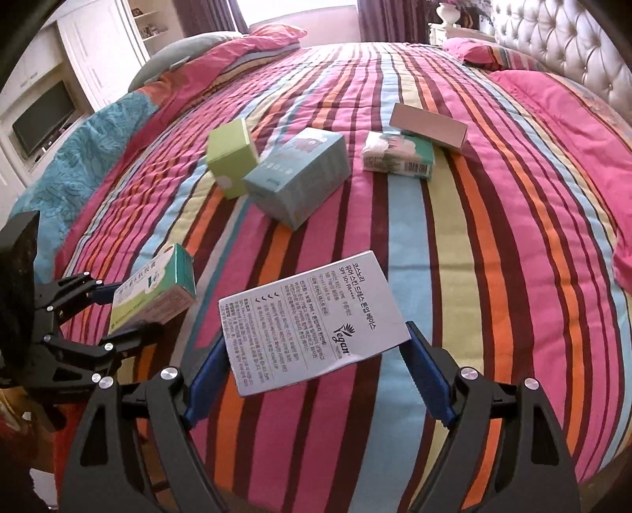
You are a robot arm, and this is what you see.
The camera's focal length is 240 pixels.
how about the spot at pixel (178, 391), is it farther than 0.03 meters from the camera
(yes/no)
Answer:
yes
